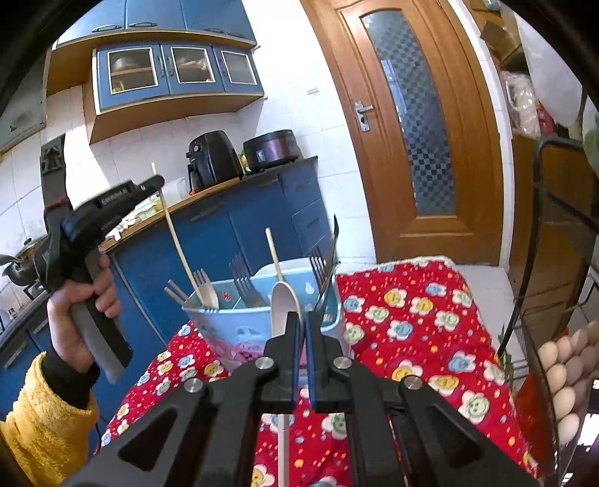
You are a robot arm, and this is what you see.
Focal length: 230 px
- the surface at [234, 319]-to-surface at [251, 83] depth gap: 0.917 meters
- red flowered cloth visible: true
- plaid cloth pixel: no plaid cloth in this image
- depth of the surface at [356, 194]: 1.391 meters
